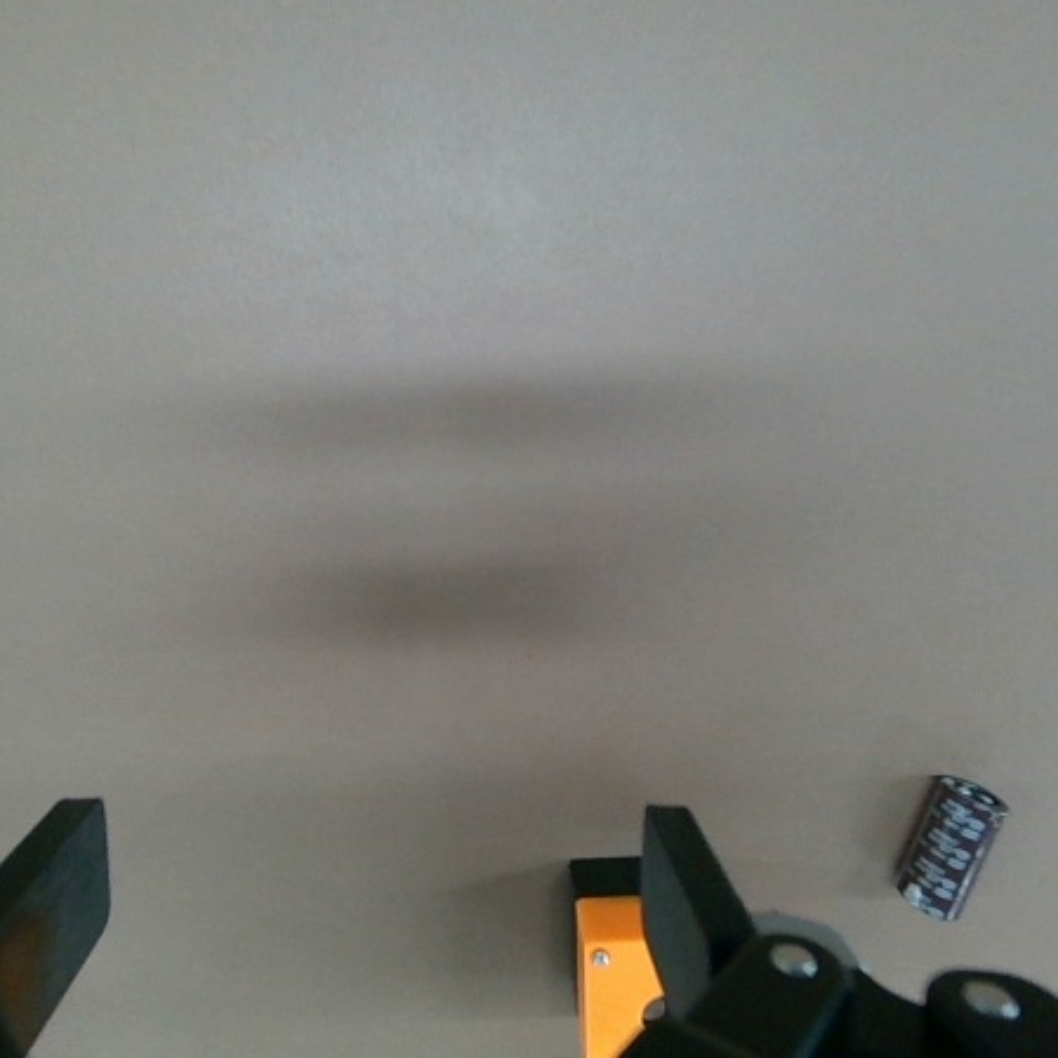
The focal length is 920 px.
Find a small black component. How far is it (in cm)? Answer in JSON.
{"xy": [950, 847], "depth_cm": 42.7}
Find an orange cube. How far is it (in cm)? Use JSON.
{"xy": [609, 988], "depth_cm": 40.4}
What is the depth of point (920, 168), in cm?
38.4
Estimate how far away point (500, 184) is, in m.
0.388
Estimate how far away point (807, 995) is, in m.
0.098
